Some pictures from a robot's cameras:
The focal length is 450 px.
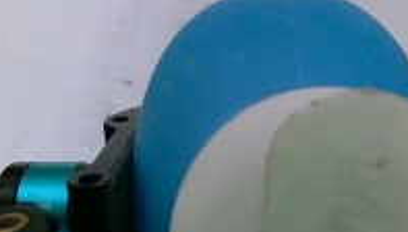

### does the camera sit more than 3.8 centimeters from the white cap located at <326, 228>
Yes

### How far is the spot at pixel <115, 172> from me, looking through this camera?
8.6 centimeters

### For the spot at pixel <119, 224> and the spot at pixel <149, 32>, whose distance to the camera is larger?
The spot at pixel <149, 32>

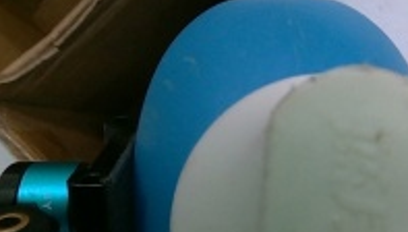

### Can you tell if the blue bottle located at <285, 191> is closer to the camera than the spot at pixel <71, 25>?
Yes

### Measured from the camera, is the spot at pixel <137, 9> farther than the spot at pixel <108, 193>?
Yes

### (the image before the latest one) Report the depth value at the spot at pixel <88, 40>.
36.8 centimeters

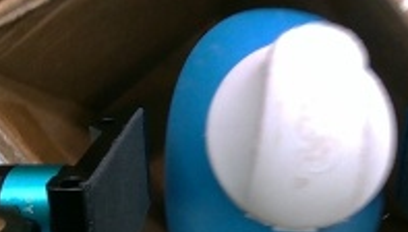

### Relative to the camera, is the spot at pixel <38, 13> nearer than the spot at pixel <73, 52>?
Yes

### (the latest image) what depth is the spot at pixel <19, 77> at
14.3 centimeters

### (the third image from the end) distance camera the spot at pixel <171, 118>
8.5 centimeters

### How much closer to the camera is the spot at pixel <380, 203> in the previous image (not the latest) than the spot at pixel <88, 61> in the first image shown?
31.1 centimeters

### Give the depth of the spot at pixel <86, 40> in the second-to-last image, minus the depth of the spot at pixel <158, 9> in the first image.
-20.9 centimeters

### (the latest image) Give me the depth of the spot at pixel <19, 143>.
9.4 centimeters

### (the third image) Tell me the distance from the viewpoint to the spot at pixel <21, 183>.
8.1 centimeters

